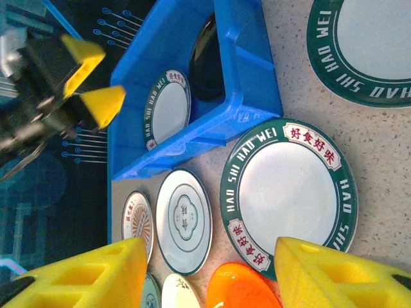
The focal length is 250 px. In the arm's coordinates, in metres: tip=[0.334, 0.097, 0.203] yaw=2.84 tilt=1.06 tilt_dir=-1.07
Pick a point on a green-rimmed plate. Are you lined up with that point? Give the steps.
Green-rimmed plate: at (289, 193)
Where the gripper would land if it went straight down: (391, 223)
Offset right in the image ≈ -0.092 m
Offset up in the image ≈ 0.031 m
Image right, in the arm's axes = (cos(yaw), sin(yaw)) = (cos(2.84), sin(2.84)) = (-0.955, 0.297)
Image up, in the arm's axes = (-sin(yaw), cos(yaw)) = (-0.297, -0.955)
Move = offset right × image right + offset up × image up = -0.092 × (-0.955, 0.297) + 0.031 × (-0.297, -0.955) = (0.079, -0.057) m
Goal = tip + move = (0.334, 0.097) + (0.079, -0.057) = (0.413, 0.040) m
Length of the move = √(0.079² + (-0.057)²) = 0.097 m
Lined up (within 0.02 m)? 0.097 ≥ 0.02, so no
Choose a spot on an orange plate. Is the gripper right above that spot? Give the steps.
Orange plate: at (240, 288)
Where the gripper would land if it went straight down: (391, 223)
Offset right in the image ≈ -0.174 m
Offset up in the image ≈ -0.089 m
Image right, in the arm's axes = (cos(yaw), sin(yaw)) = (cos(2.84), sin(2.84)) = (-0.955, 0.297)
Image up, in the arm's axes = (-sin(yaw), cos(yaw)) = (-0.297, -0.955)
Move = offset right × image right + offset up × image up = -0.174 × (-0.955, 0.297) + (-0.089) × (-0.297, -0.955) = (0.193, 0.033) m
Goal = tip + move = (0.334, 0.097) + (0.193, 0.033) = (0.527, 0.130) m
Length of the move = √(0.193² + 0.033²) = 0.196 m
Lined up (within 0.02 m)? 0.196 ≥ 0.02, so no
